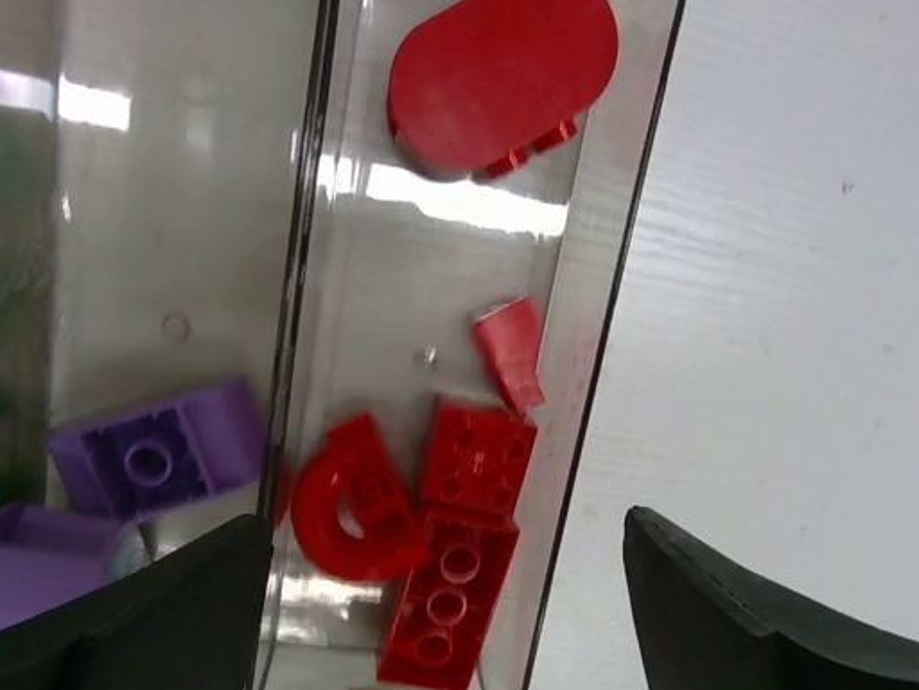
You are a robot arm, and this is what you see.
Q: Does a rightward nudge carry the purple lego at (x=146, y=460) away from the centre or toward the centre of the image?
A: Toward the centre.
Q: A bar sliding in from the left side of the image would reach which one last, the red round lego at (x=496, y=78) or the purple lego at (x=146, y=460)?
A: The red round lego.
